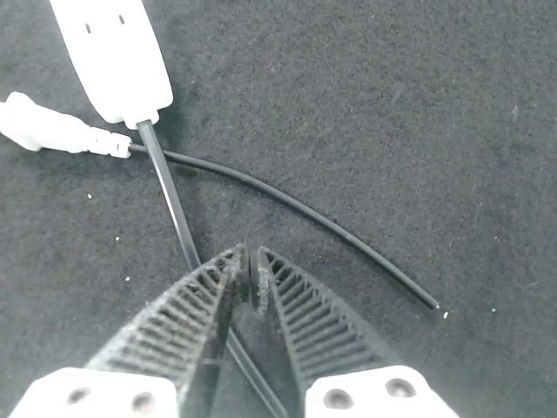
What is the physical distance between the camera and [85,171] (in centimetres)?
14.9

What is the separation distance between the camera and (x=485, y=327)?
15.3 centimetres

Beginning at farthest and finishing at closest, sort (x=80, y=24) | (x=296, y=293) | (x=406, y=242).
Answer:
(x=406, y=242) > (x=80, y=24) > (x=296, y=293)

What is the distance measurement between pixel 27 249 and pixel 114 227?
0.031m

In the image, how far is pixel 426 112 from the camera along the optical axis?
168mm

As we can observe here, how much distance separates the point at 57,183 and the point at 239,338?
88 mm

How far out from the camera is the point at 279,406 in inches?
5.45

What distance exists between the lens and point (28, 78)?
15.4 centimetres

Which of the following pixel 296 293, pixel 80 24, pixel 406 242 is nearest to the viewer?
pixel 296 293

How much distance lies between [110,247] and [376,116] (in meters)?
0.117

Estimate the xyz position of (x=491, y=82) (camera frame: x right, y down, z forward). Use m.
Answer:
(0.095, -0.053, 0.174)

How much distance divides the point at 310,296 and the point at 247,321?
0.048 meters

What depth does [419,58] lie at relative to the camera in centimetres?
17.2

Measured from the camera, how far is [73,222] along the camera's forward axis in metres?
0.145

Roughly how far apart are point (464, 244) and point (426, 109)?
0.058 m

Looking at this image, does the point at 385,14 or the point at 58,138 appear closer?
the point at 58,138

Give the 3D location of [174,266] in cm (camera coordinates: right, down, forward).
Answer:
(-3.6, 2.4, 14.5)

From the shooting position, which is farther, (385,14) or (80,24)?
(385,14)

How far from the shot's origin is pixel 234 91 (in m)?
0.161

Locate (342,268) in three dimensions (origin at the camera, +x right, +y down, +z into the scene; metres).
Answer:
(0.026, 0.025, 0.151)

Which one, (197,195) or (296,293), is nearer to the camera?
(296,293)

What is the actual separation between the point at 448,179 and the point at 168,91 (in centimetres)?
11.6

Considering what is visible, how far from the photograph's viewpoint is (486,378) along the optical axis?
14.9 centimetres
